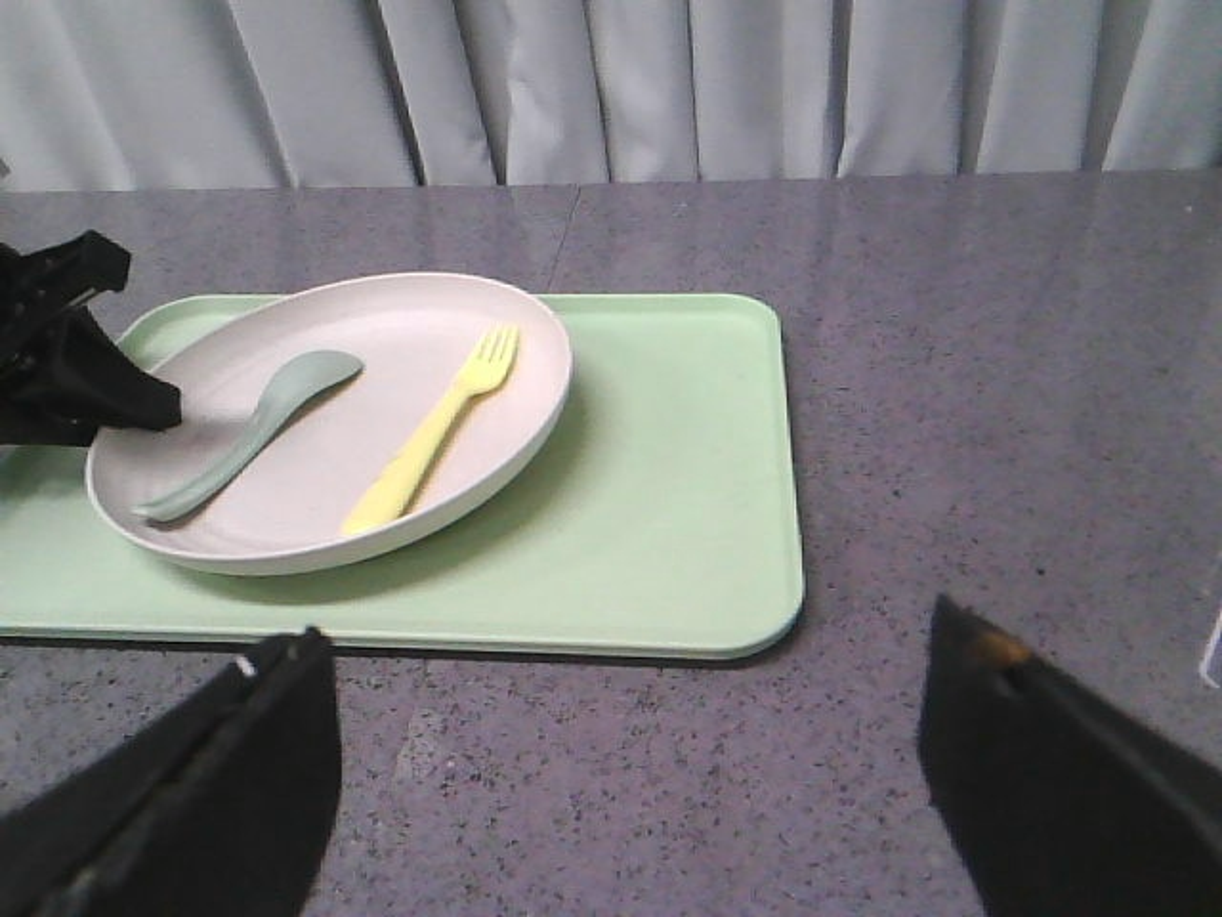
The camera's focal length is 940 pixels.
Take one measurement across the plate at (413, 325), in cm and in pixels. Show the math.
True span: about 22.1 cm
Edges: (94, 505), (570, 346)
Span in the image = sqrt((570 - 94)^2 + (505 - 346)^2) = 502 px
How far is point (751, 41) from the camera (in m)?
0.656
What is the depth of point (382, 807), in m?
0.307
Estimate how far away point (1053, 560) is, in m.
0.376
